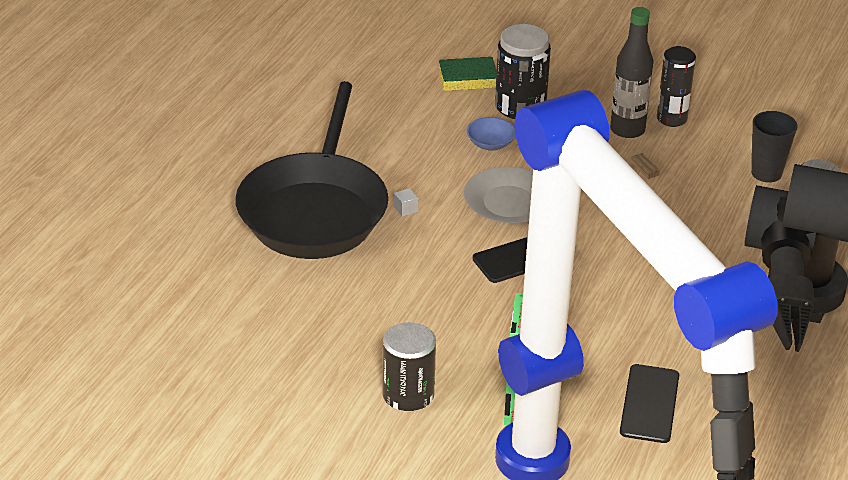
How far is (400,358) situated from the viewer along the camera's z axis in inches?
102.65

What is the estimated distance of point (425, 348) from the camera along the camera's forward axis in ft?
8.577

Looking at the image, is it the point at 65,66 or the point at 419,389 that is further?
the point at 65,66

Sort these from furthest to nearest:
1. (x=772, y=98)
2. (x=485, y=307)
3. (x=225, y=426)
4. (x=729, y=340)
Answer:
(x=772, y=98) → (x=485, y=307) → (x=225, y=426) → (x=729, y=340)

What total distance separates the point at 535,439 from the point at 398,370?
0.221 meters

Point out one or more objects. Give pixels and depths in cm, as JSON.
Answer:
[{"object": "pan", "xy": [313, 198], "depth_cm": 304.1}, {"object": "jar", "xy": [522, 68], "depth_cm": 315.5}]

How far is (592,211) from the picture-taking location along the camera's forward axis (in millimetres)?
3037

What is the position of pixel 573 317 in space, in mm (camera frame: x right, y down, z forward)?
(224, 116, 2837)

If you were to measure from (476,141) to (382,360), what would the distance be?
53.0 centimetres

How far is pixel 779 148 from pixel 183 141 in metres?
0.979

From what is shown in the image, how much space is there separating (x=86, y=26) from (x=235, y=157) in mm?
488

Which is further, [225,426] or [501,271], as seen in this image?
[501,271]

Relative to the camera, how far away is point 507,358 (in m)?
2.475

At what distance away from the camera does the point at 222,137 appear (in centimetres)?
317.1

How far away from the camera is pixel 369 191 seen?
9.947 feet

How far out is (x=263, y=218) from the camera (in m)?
2.999

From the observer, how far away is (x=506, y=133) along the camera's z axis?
3179mm

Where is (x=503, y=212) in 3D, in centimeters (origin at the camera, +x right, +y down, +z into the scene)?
(12.7, -4.4, 302.4)
